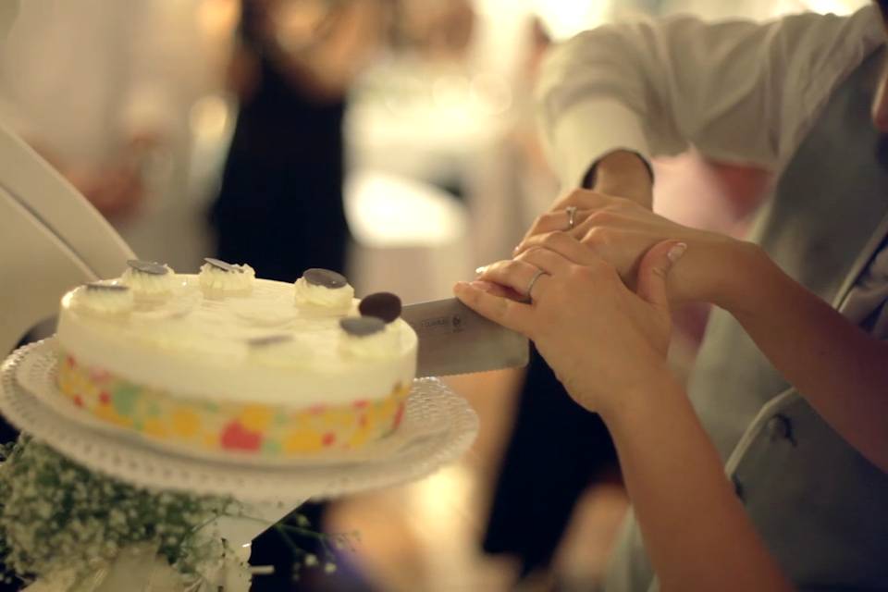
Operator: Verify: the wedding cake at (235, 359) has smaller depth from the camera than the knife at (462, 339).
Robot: Yep
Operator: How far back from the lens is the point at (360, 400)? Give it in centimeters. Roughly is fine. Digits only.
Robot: 84
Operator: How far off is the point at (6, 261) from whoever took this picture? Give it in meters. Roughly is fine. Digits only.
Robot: 0.97
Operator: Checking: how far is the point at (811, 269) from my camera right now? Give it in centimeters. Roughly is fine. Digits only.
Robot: 116
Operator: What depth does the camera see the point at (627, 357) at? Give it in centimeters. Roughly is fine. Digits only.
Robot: 92
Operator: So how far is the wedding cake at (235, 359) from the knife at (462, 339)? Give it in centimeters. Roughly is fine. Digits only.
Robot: 21
